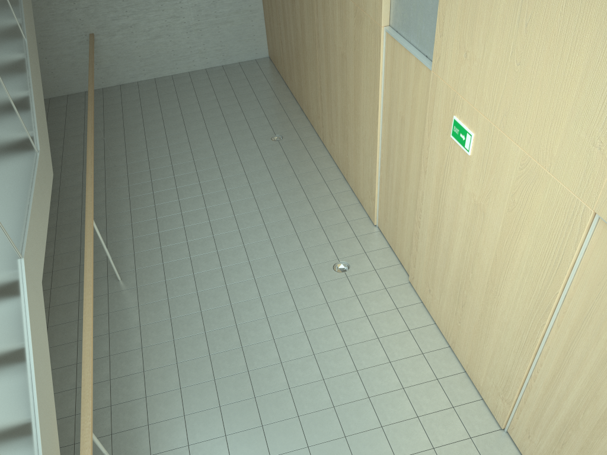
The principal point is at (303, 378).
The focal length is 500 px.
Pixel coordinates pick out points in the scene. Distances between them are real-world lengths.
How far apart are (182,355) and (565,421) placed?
3.37 m

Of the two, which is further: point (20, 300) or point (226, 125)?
point (226, 125)

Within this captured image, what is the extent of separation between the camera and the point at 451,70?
3.50 meters

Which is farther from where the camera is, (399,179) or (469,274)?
(399,179)

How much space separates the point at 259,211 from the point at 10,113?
3.03 m

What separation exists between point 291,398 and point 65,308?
9.40ft

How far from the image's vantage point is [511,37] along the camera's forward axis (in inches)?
111

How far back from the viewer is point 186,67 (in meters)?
9.45

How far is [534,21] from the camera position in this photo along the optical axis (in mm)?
2610

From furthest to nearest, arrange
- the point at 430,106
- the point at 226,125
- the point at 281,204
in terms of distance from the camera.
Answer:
1. the point at 226,125
2. the point at 281,204
3. the point at 430,106

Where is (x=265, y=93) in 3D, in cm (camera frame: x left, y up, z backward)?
(64, 487, -861)

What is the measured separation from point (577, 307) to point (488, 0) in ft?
6.10

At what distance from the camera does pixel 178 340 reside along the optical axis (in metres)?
5.07

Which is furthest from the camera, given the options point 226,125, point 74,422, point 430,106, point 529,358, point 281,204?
point 226,125

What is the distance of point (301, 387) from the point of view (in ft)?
15.0

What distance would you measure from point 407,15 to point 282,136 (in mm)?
3792

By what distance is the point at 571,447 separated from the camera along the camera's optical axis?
329cm

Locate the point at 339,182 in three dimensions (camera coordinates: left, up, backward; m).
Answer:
(-0.48, 2.60, -6.68)

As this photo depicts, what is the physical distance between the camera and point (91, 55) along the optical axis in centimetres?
799

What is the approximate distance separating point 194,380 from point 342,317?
5.23 feet

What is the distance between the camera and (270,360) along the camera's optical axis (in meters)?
4.81

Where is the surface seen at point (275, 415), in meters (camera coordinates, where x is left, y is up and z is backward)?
(0.25, -0.33, -4.40)

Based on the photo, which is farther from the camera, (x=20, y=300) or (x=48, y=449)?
(x=20, y=300)
